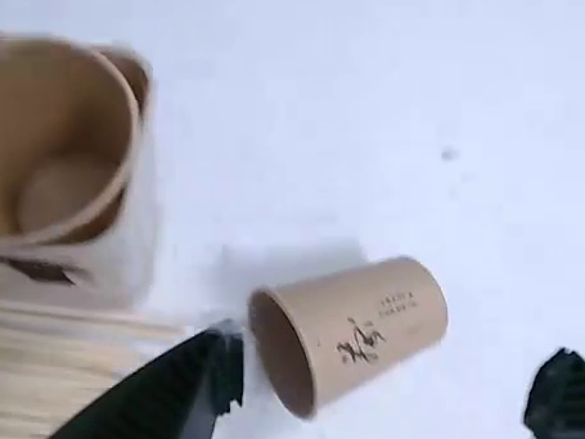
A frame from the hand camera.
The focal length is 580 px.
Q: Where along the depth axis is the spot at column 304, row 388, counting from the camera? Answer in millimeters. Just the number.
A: 304
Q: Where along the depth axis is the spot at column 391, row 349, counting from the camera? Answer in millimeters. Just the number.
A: 279
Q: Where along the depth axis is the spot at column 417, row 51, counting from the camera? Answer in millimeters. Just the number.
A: 412
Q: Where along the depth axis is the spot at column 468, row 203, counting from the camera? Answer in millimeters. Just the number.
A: 384
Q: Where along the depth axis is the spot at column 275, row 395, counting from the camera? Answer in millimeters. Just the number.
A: 327
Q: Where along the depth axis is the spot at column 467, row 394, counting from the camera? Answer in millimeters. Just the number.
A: 347
